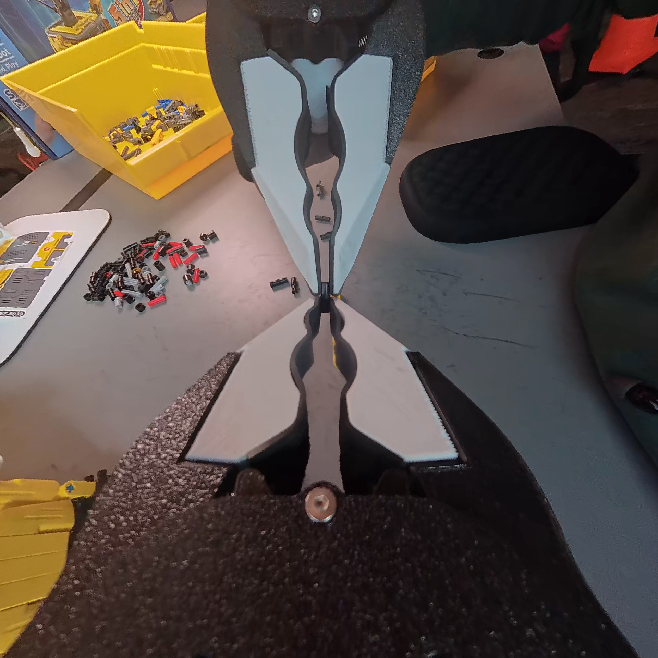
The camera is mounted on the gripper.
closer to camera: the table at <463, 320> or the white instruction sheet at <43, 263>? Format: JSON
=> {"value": "table"}
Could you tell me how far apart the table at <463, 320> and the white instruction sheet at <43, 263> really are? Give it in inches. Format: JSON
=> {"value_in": 16.9}
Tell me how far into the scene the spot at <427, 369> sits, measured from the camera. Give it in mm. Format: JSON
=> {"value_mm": 90}
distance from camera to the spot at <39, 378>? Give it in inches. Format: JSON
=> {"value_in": 9.2}
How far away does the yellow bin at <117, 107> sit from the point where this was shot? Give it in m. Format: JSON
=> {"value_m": 0.465}
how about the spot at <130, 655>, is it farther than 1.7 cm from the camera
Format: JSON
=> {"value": true}
